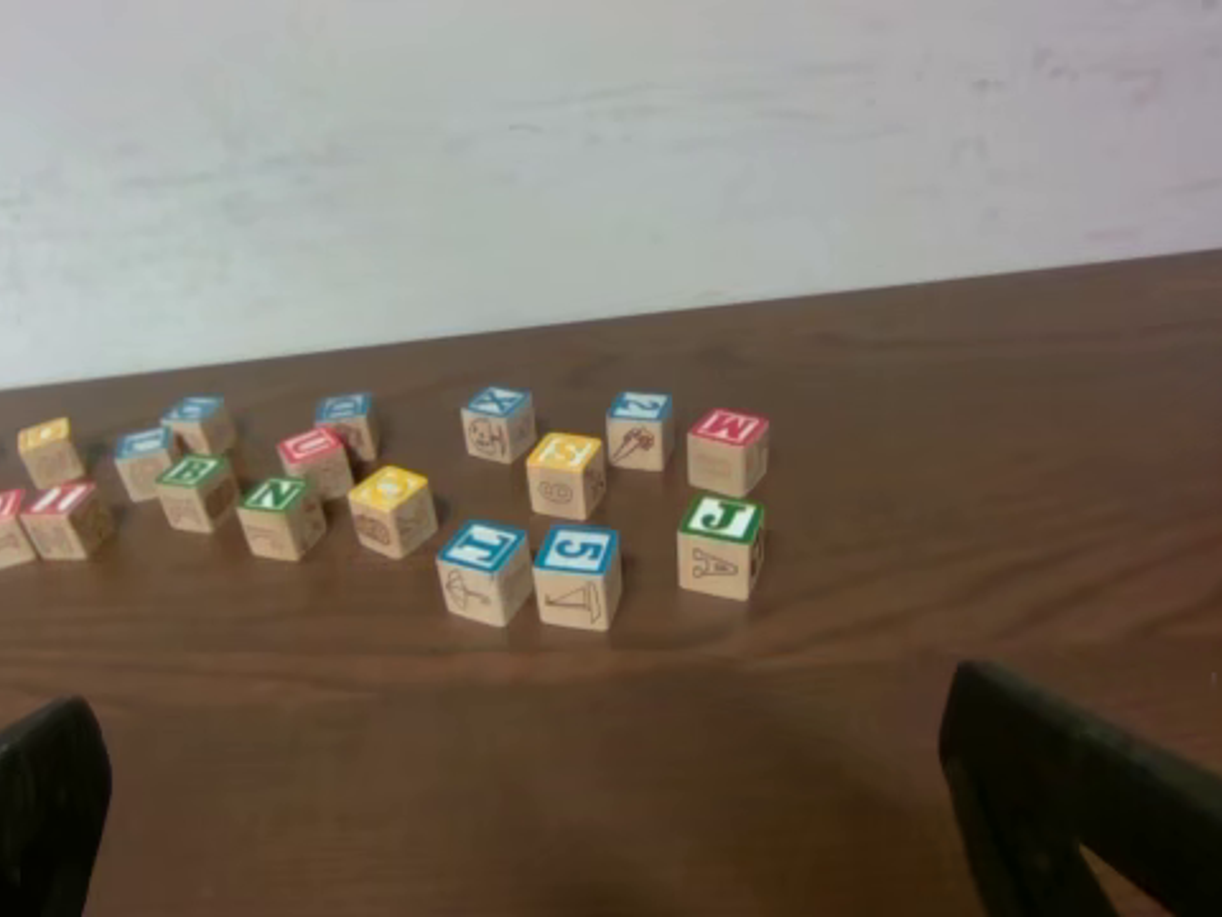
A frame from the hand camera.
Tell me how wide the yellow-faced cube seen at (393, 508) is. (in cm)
3.9 cm
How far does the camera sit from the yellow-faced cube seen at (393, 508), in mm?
385 mm
